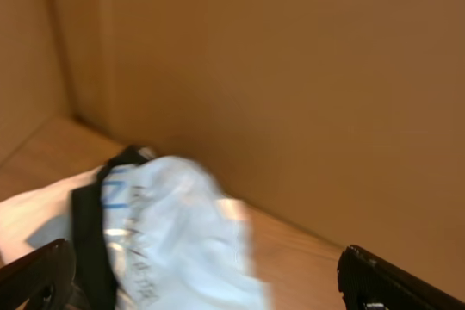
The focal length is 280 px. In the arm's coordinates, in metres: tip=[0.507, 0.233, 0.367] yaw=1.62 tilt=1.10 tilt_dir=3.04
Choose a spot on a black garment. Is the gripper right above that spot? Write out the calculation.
Black garment: at (96, 278)
Going straight down, the gripper lands: below the image
Gap right in the image ≈ -0.053 m
Gap up in the image ≈ 0.038 m
Image right, in the arm's axes = (cos(yaw), sin(yaw)) = (cos(1.62), sin(1.62)) = (-0.049, 0.999)
Image up, in the arm's axes = (-sin(yaw), cos(yaw)) = (-0.999, -0.049)
Move = gap right * image right + gap up * image up = -0.053 * (-0.049, 0.999) + 0.038 * (-0.999, -0.049) = (-0.035, -0.055) m
New position = tip + move = (0.507, 0.233) + (-0.035, -0.055) = (0.472, 0.178) m
Distance to move = sqrt((-0.035)^2 + (-0.055)^2) = 0.065 m
Lined up (within 0.02 m)? 0.065 >= 0.02, so no
